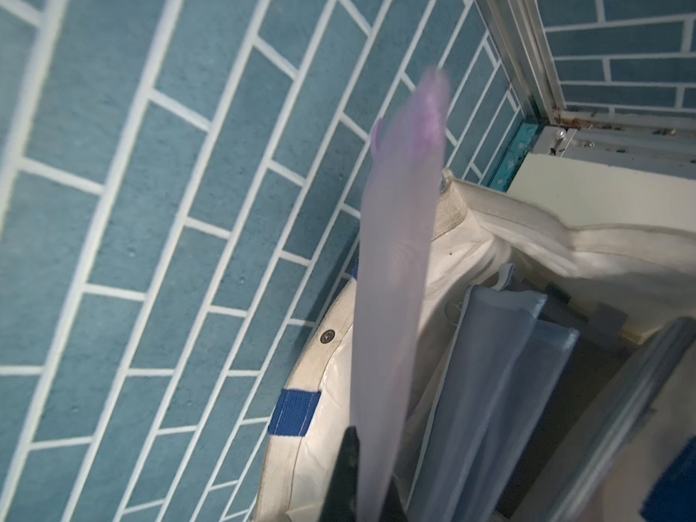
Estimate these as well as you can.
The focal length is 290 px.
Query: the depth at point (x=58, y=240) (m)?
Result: 0.181 m, roughly.
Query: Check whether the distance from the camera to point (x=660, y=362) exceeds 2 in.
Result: yes
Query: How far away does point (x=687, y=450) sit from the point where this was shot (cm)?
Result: Point (x=687, y=450) sits about 11.2 cm away.
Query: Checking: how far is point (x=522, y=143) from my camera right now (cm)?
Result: The depth is 40.6 cm.
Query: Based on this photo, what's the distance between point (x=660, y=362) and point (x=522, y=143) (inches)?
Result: Looks like 14.0 in.
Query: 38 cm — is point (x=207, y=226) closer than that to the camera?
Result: yes
